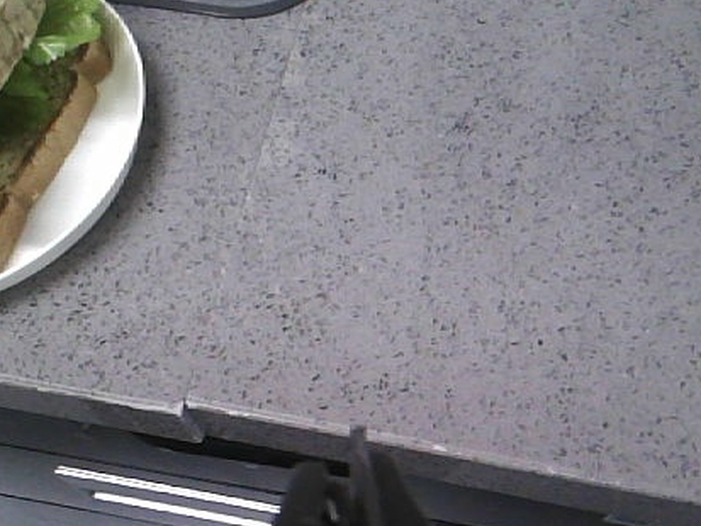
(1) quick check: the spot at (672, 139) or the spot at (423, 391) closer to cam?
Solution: The spot at (423, 391).
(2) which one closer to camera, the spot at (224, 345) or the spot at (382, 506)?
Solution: The spot at (382, 506).
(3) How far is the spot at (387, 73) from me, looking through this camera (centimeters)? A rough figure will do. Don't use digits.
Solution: Thirty-eight centimetres.
